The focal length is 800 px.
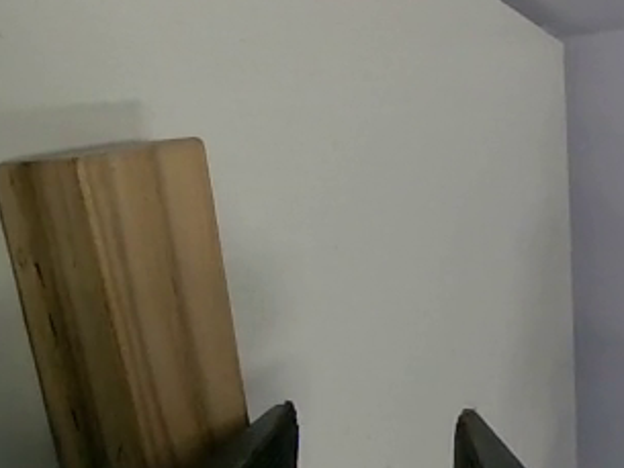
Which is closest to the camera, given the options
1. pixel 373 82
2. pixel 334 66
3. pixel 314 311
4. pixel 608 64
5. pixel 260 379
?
pixel 260 379

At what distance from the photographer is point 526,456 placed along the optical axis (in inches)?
16.87

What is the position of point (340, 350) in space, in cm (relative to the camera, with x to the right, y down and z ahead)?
(0.8, 3.1, 20.9)

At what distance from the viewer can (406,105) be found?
0.877ft

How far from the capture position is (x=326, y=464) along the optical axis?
19.7 cm

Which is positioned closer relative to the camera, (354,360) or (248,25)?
(248,25)

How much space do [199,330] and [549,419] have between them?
16.66 inches

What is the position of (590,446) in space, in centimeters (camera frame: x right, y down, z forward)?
(24.4, 18.6, 66.7)

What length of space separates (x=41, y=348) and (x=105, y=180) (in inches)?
1.01

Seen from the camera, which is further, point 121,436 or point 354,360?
point 354,360

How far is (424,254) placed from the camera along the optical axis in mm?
277

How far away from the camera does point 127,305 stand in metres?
0.113

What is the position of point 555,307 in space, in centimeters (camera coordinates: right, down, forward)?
(16.8, 5.0, 53.8)

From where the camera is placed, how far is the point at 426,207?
28.2 cm

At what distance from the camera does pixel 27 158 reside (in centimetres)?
11.7

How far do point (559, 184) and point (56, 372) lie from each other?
0.509 metres

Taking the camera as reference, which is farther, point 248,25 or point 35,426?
point 248,25

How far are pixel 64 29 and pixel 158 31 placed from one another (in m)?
0.024

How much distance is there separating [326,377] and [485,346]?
6.70 inches

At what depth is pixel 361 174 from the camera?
228mm

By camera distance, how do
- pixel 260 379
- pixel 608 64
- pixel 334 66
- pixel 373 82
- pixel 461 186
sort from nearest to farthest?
pixel 260 379 < pixel 334 66 < pixel 373 82 < pixel 461 186 < pixel 608 64

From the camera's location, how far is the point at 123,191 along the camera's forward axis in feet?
0.369

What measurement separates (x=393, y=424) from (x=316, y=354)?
0.060 metres
